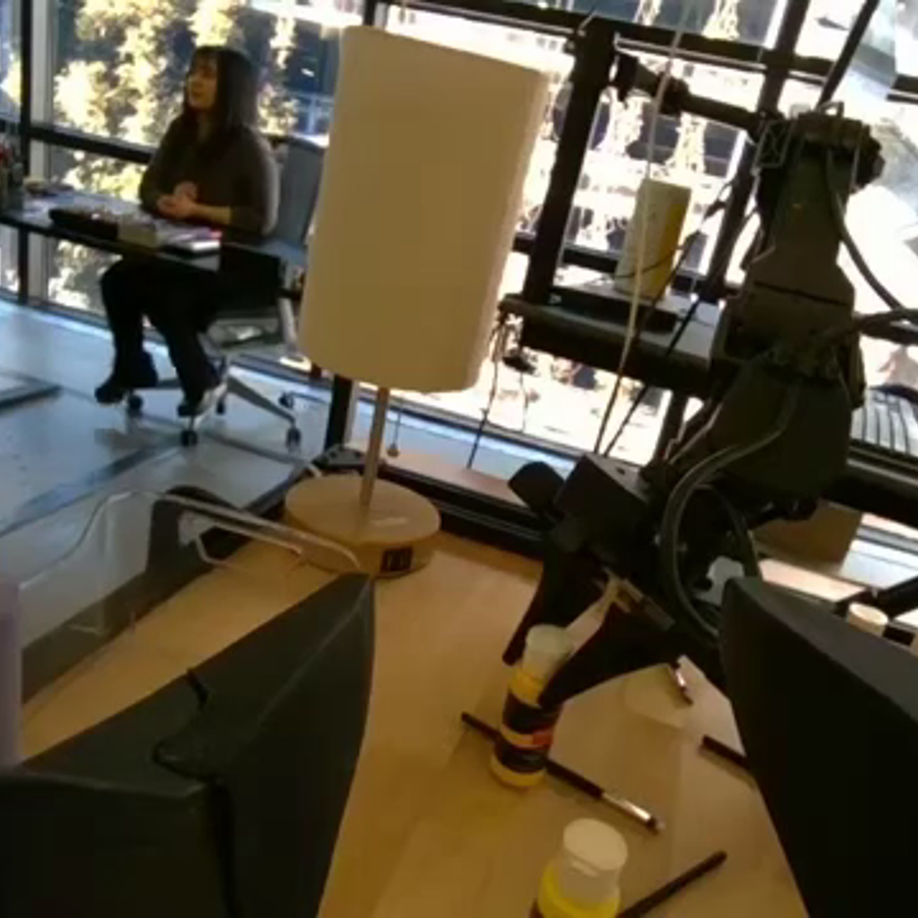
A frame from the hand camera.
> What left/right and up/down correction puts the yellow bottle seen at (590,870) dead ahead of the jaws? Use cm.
Right 3.8 cm / down 20.9 cm.
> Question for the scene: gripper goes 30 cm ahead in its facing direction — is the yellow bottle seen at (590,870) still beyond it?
No.
